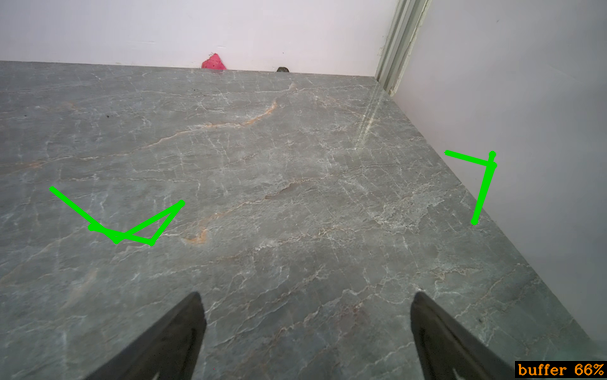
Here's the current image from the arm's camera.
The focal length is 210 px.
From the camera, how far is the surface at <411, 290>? Roughly 7 inches.
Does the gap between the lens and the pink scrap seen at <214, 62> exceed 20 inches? nope
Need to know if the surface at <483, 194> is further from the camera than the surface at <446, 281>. yep
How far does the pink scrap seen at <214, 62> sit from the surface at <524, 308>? I'd say 20 inches.
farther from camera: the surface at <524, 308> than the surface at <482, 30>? nope
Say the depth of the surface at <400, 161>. It's 11 inches away.
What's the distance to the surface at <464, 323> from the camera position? Approximately 7 inches.
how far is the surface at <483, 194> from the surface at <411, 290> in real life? Close to 8 inches.
